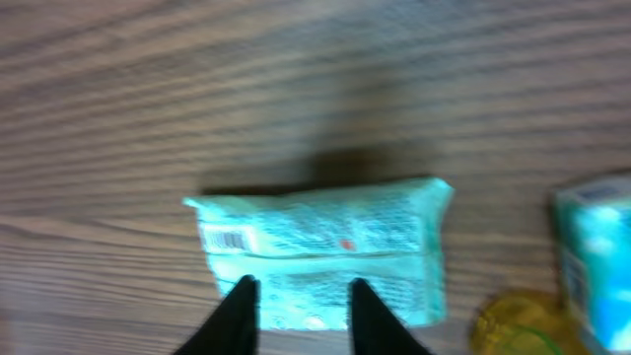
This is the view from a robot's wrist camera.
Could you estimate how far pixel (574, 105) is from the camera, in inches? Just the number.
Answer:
5.5
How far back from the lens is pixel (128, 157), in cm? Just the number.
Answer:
17.8
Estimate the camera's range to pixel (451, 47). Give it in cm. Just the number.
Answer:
14.0
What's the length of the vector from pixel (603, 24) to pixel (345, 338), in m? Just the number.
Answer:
0.198
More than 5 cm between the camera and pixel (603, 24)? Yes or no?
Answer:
Yes
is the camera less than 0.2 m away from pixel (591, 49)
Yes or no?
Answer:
Yes
